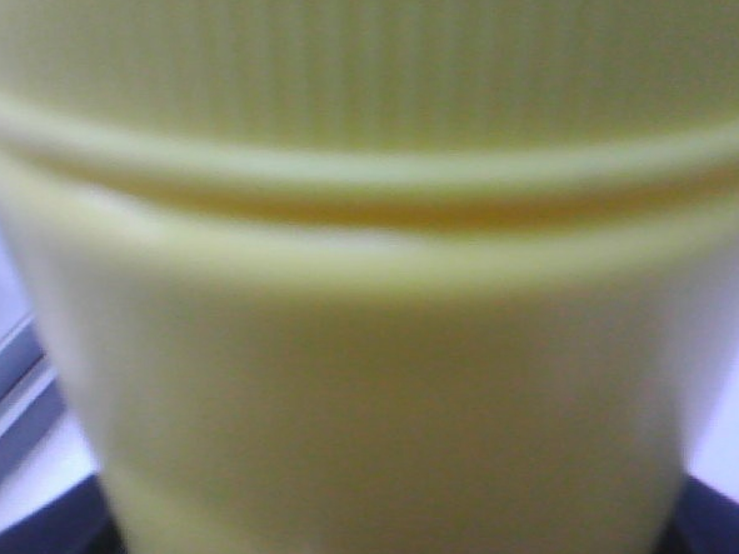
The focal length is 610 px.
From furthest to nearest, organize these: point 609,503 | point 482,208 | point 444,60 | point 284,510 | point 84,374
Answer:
1. point 482,208
2. point 444,60
3. point 84,374
4. point 609,503
5. point 284,510

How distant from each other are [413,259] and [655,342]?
102mm

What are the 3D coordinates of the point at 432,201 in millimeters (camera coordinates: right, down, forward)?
(21, -25, 202)

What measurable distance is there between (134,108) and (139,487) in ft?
0.54

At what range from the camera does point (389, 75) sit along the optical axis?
0.632ft

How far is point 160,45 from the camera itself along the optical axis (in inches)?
8.23

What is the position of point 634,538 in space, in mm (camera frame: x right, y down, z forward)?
(40, 39, 94)

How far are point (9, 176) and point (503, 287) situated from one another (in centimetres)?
22.0

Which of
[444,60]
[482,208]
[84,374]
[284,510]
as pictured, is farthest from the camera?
[482,208]

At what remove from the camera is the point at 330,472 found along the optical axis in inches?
3.61

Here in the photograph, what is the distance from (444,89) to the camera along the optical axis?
0.658 ft

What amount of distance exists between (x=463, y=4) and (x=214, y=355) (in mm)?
146

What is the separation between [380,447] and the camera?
11.3 centimetres

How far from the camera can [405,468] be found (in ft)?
0.35

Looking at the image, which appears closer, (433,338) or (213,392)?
(213,392)

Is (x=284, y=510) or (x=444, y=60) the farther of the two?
(x=444, y=60)

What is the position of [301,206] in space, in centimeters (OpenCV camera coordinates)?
(-2.3, -2.3, 20.5)

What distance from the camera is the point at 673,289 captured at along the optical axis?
0.25 metres

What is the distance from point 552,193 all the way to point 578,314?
0.245 ft

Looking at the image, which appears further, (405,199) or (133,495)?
(405,199)

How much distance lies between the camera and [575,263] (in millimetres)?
202

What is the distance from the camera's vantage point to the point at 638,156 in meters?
0.26
